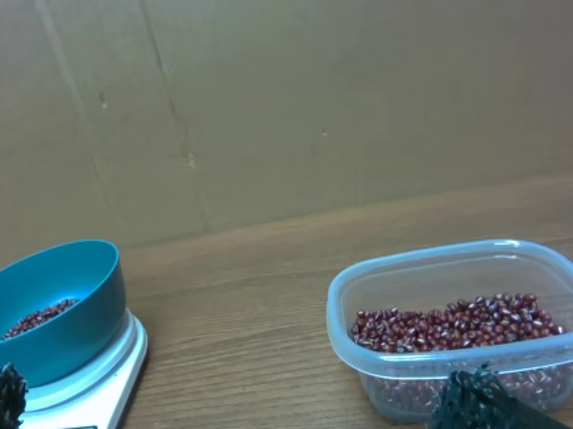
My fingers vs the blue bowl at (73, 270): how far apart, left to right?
Left by 17.9 cm.

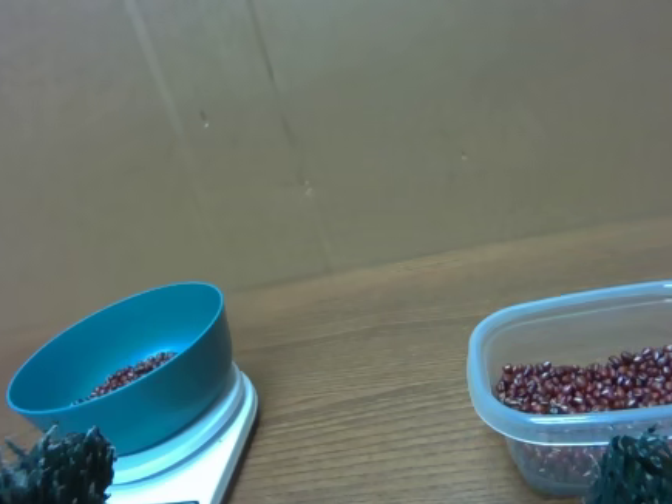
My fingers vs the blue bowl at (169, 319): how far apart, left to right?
Left by 17.9 cm.

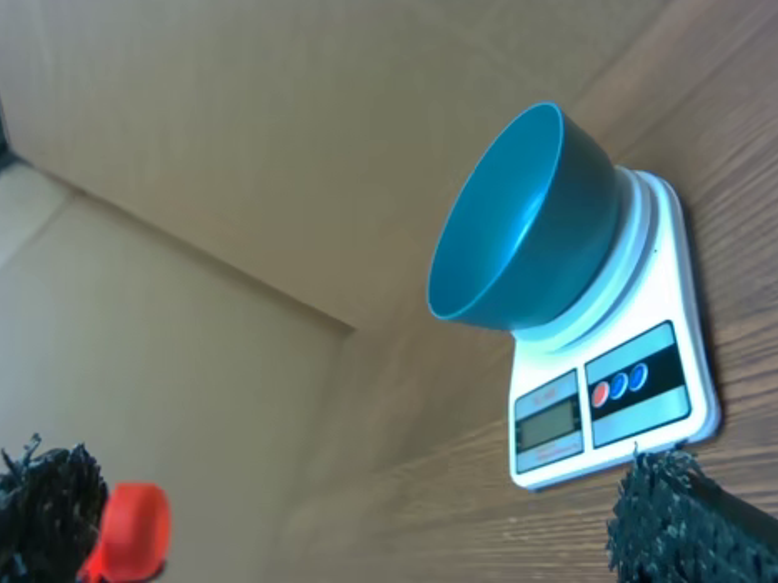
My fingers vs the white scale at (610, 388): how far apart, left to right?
Right by 14.3 cm.

